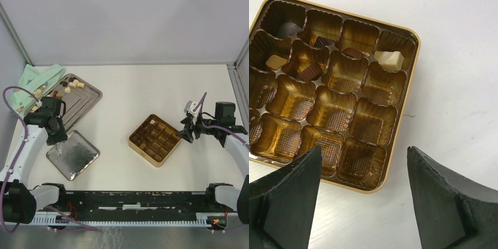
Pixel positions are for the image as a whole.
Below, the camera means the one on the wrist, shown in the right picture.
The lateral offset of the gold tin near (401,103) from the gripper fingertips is 3.7 cm right.
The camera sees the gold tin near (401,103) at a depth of 22.6 cm.
